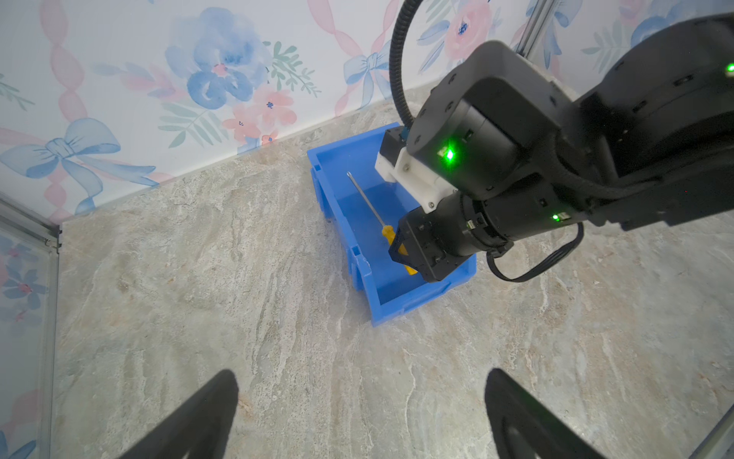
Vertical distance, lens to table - 37 centimeters
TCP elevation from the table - 26 centimeters
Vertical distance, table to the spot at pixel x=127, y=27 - 21 centimeters
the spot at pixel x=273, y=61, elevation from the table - 12 centimeters
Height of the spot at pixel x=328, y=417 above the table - 0 centimeters
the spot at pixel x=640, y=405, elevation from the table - 0 centimeters
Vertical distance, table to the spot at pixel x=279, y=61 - 12 centimeters
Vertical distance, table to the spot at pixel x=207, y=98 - 10 centimeters
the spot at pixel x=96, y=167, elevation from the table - 5 centimeters
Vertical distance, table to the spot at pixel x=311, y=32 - 15 centimeters
